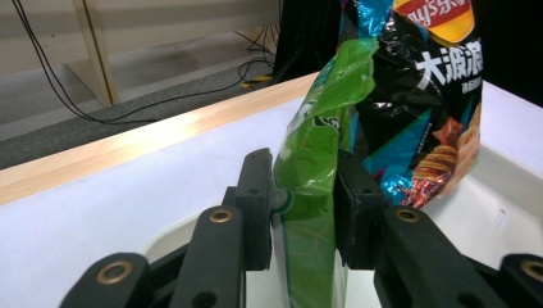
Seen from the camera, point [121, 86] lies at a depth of 144 centimetres.
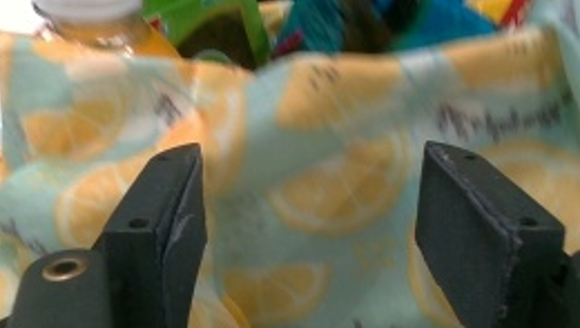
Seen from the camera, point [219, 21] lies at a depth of 25 centimetres.
